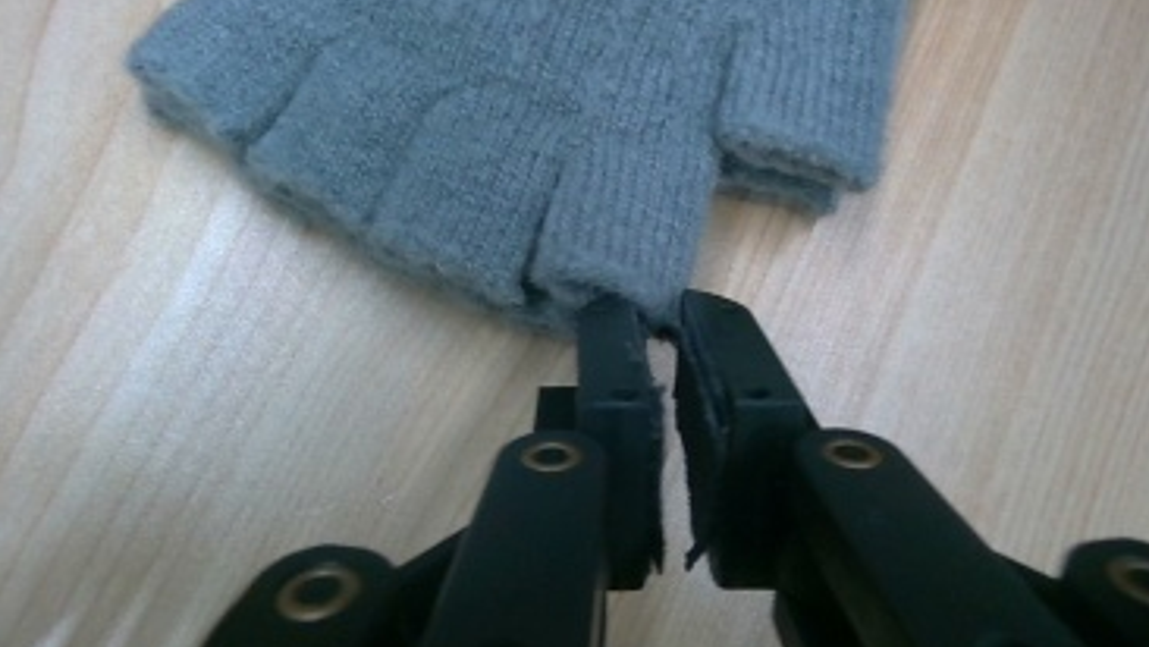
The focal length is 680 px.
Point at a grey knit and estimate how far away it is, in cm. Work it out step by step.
Location: (507, 130)
Opposite edges: (240, 157), (877, 157)
Size in the image = 877 - 240 = 637 px
Real size ≈ 10.9 cm
Depth = focal length × real size / size in the image = 680 × 10.9 / 637 = 11.6 cm
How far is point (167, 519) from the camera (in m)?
0.107
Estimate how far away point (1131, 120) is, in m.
0.142
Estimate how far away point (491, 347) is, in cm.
11.7
